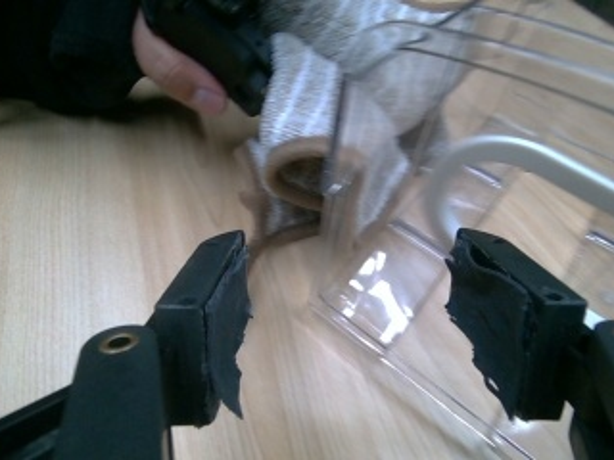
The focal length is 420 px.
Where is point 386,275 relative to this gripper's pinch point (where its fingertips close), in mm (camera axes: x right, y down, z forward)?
(32, 18, 113)

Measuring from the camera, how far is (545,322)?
70mm

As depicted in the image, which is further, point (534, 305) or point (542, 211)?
point (542, 211)

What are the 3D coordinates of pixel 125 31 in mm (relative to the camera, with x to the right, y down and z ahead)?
(-89, -97, 205)

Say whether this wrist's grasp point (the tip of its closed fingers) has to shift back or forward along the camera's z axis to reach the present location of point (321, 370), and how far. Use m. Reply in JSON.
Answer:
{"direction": "forward", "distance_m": 0.077}

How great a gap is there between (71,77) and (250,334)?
0.18 metres

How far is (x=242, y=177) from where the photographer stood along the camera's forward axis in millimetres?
259

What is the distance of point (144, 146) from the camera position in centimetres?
26.9

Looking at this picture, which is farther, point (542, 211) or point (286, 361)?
point (542, 211)

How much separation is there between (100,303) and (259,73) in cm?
13.2

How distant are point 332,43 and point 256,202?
9.6 cm

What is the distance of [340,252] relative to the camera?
23.1cm

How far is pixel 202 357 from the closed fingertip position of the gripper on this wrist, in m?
0.05

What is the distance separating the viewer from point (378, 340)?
20.1 centimetres

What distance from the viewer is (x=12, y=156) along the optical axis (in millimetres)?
253

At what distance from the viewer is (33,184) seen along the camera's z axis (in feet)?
0.79

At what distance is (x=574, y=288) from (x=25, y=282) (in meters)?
0.29

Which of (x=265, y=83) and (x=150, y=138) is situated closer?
(x=265, y=83)

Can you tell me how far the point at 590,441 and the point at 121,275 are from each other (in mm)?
200

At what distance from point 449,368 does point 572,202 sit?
0.16m

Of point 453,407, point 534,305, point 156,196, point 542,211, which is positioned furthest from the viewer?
point 542,211

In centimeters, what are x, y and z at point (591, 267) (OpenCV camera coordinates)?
(16.8, 2.2, 24.1)

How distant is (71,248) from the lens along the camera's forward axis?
0.713 ft

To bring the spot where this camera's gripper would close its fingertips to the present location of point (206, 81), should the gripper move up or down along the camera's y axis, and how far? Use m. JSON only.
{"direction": "up", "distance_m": 0.077}

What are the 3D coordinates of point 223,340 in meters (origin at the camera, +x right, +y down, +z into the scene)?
(-0.016, 0.022, 0.082)

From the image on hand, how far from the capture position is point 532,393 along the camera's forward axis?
0.07m

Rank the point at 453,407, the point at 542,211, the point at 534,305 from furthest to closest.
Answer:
1. the point at 542,211
2. the point at 453,407
3. the point at 534,305
